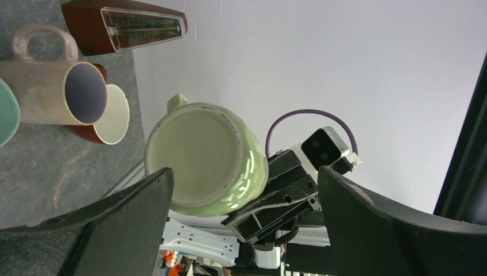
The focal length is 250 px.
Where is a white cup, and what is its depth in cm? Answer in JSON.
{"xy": [58, 87], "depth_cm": 29.8}
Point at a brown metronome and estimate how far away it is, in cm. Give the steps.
Pixel: (112, 25)
Opposite edges: (68, 27), (186, 27)
Span in the image = 186 - 68 = 118 px
Actual span: about 20.9 cm
Depth = focal length * actual span / span in the image = 250 * 20.9 / 118 = 44.3 cm
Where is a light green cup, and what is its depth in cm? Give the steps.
Pixel: (201, 143)
Opposite edges: (191, 215), (222, 107)
Span in the image = sqrt((222 - 191)^2 + (215 - 107)^2) = 112 px
Actual span: about 7.7 cm
Depth = focal length * actual span / span in the image = 250 * 7.7 / 112 = 17.2 cm
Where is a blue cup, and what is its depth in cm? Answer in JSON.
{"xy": [9, 103], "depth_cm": 29.6}
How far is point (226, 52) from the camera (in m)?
0.683
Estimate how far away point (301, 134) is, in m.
0.753
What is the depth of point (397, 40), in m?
0.643
